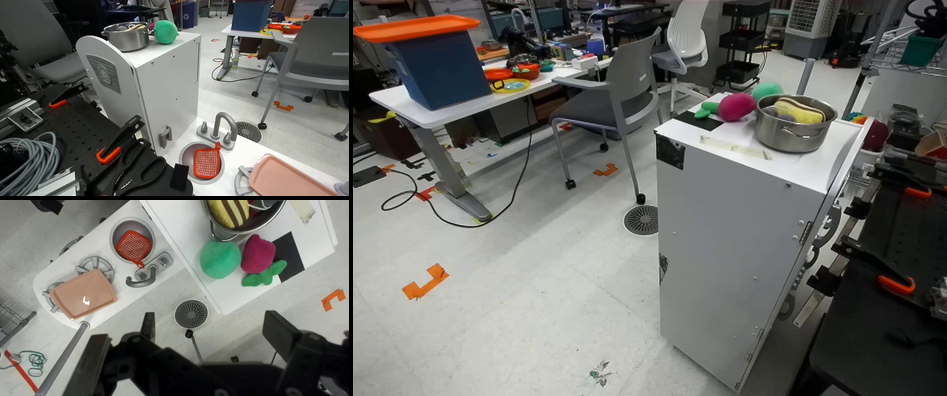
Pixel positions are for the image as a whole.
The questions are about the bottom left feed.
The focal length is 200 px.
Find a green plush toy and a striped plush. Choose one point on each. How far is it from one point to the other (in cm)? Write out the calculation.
Green plush toy: pixel (220, 259), depth ≈ 31.5 cm
Striped plush: pixel (228, 212), depth ≈ 29.1 cm
Offset in the image plane ≈ 6.5 cm
Depth offset = 31.5 - 29.1 = 2.4 cm
Distance = √(offset in the image plane² + depth offset²) = √(6.5² + 2.4²) = 6.9 cm
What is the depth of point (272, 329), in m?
0.149
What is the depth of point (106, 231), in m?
0.692
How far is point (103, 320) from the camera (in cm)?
83.9
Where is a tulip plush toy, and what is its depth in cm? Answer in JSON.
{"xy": [258, 255], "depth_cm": 33.0}
